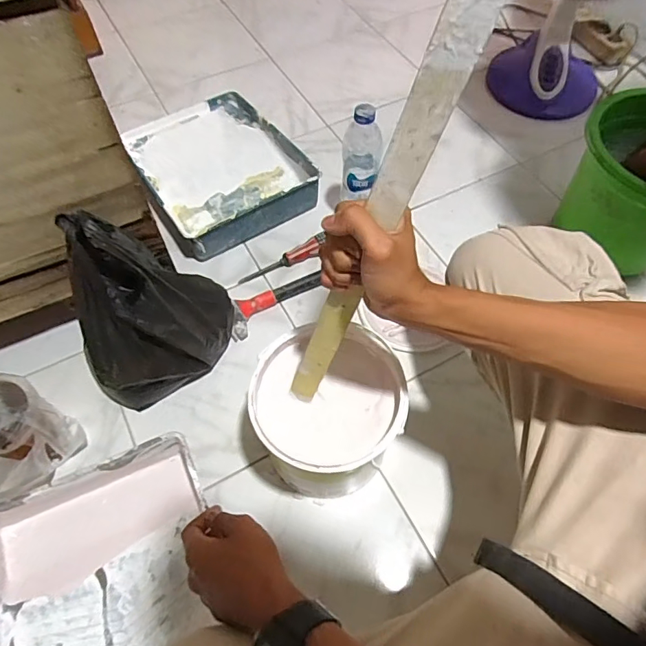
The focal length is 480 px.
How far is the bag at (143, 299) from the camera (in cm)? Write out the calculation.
Endpoints: (91, 213), (137, 412)
Physical span ≈ 27.9 cm
Span in pixels = √((137 - 91)² + (412 - 213)²) = 204 px
Distance = focal length × physical span / span in pixels = 480 × 27.9 / 204 = 65.6 cm
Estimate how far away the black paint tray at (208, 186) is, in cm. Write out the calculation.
Endpoints: (157, 216), (299, 148)
Physical span ≈ 31.8 cm
Span in pixels = √((299 - 157)² + (216 - 148)²) = 157 px
Distance = focal length × physical span / span in pixels = 480 × 31.8 / 157 = 97.2 cm
